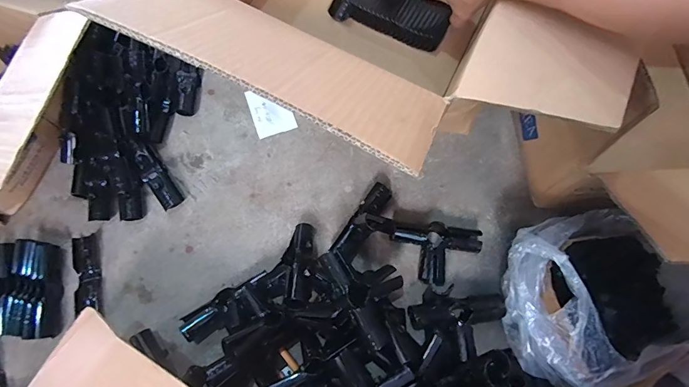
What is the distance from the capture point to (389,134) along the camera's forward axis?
0.294 metres

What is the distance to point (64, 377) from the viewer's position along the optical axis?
1.334ft

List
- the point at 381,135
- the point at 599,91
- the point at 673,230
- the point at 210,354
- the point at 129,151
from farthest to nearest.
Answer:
1. the point at 129,151
2. the point at 210,354
3. the point at 673,230
4. the point at 599,91
5. the point at 381,135

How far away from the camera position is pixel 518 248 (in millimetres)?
491

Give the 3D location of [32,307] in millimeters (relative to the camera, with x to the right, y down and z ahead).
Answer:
(-433, 158, 530)

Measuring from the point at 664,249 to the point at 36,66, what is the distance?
0.759m

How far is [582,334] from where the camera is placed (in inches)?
17.00

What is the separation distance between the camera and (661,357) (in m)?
0.431

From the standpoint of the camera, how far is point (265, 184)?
2.013 ft

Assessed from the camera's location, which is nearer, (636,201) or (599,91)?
(599,91)

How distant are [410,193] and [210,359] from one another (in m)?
0.374

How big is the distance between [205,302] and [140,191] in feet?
0.657

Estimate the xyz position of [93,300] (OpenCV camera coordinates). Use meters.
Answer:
(-0.360, 0.153, 0.550)

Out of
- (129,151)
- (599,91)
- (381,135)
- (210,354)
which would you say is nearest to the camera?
(381,135)

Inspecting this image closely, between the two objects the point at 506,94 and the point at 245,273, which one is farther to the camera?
the point at 245,273

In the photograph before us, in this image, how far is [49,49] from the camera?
19.29 inches

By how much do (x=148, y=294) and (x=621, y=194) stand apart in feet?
2.070

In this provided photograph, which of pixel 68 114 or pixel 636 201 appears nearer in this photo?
pixel 636 201

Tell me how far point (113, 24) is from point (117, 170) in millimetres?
338

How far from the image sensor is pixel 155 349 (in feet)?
1.701

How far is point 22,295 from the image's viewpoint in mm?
535

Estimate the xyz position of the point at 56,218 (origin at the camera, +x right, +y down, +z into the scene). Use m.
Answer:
(-0.450, 0.040, 0.597)

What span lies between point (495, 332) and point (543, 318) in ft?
0.327
